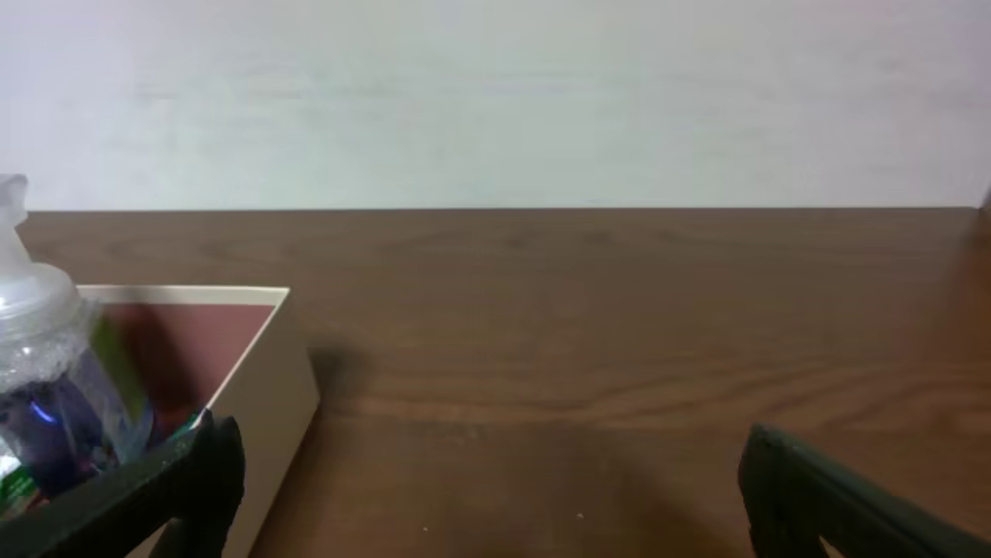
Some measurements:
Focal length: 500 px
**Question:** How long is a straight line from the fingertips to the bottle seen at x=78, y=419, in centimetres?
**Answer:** The gap is 26.3 cm.

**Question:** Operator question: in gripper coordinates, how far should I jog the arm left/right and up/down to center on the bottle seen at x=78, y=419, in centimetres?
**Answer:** It's 20.9 cm left and 9.9 cm down in the gripper's frame.

